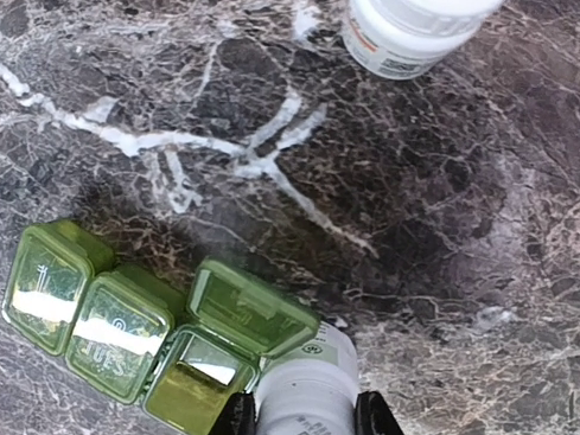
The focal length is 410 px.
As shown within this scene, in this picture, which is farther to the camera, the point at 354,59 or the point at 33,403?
the point at 33,403

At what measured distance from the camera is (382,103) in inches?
4.75

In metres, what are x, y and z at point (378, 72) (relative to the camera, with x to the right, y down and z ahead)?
(0.026, -0.043, 0.114)

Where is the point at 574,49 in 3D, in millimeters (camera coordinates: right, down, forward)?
(102, -60, 112)

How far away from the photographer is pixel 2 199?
13.4 centimetres

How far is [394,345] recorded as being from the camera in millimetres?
134

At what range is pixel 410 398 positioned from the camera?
137mm

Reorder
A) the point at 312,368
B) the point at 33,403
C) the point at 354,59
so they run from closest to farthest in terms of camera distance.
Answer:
the point at 312,368
the point at 354,59
the point at 33,403

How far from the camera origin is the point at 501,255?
0.414 feet

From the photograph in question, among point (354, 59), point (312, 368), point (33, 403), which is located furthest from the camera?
point (33, 403)

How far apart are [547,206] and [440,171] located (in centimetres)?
4.3

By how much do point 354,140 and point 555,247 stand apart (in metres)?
0.083

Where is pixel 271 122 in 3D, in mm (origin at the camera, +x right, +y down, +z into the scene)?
(-6, -29, 124)

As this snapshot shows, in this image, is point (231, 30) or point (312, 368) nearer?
point (312, 368)

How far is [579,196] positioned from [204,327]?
0.442ft

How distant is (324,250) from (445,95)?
63 mm

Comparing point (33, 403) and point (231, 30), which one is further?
point (33, 403)

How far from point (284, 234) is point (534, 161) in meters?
0.089

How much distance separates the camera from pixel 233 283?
109 millimetres

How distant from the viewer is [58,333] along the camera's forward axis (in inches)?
4.45

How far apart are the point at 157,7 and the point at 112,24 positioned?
0.69 inches

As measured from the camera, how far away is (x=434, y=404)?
0.137m

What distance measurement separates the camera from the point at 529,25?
11.2cm
